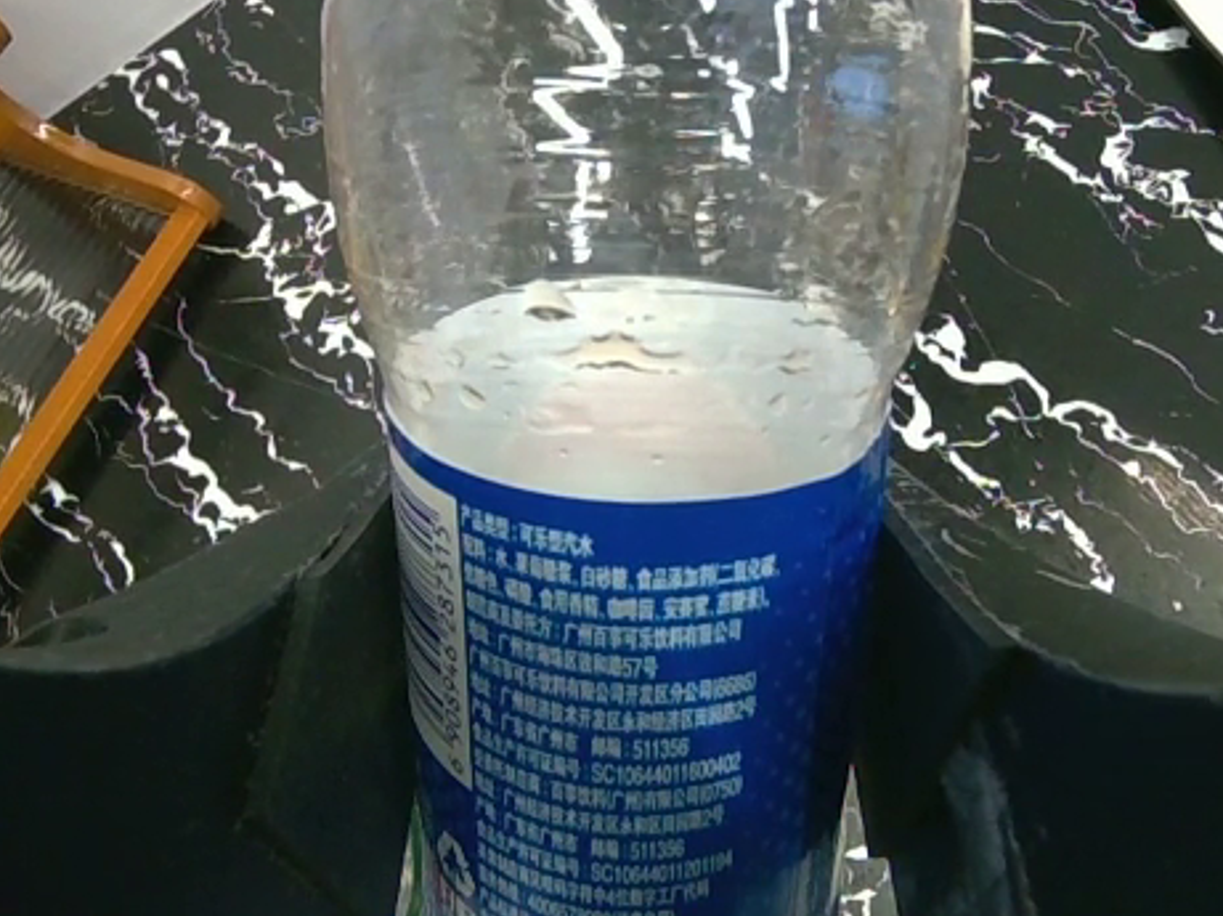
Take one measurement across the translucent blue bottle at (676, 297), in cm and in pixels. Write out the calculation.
True span ≈ 5.3 cm
Opposite edges: (362, 297), (924, 297)
Span in the image = 924 - 362 = 562 px
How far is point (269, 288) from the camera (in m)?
0.57
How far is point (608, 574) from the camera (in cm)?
8.6
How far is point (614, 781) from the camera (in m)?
0.09
